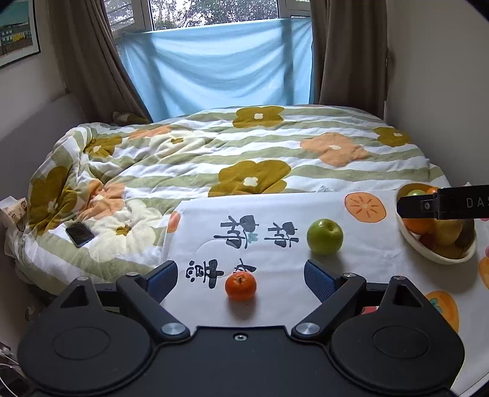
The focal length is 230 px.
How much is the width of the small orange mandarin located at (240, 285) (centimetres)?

Around 3.9 centimetres.

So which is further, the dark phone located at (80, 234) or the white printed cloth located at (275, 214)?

The dark phone.

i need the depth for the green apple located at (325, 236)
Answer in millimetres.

Around 290 millimetres.

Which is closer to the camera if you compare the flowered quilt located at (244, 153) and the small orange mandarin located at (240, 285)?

The small orange mandarin.

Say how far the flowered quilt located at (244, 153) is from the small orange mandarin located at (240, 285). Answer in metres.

Around 0.718 metres.

